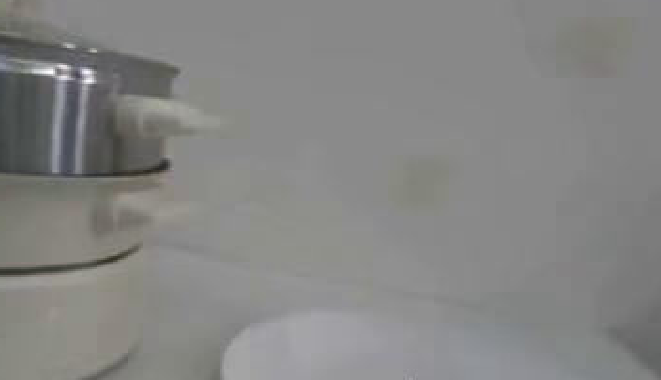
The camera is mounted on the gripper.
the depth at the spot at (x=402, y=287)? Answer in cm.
It's 79.6 cm away.
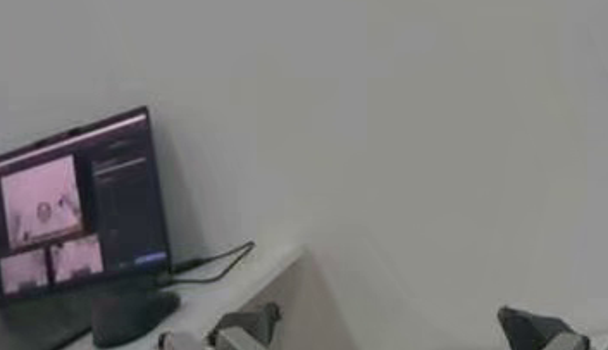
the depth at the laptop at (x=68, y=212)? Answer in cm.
It's 94.2 cm away.
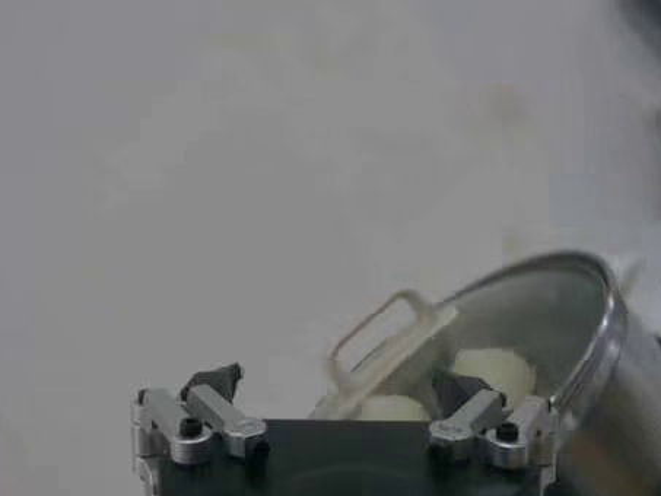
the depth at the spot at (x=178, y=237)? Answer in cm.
It's 68.0 cm away.
